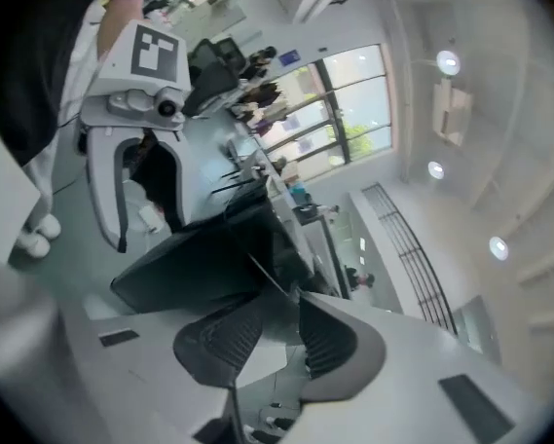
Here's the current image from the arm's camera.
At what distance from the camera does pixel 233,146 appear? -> ~2.64 metres
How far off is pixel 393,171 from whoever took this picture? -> ~4.54 metres
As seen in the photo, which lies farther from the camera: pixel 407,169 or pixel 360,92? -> pixel 407,169
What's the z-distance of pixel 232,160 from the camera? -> ~2.69 metres
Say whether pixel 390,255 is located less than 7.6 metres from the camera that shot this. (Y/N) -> Y
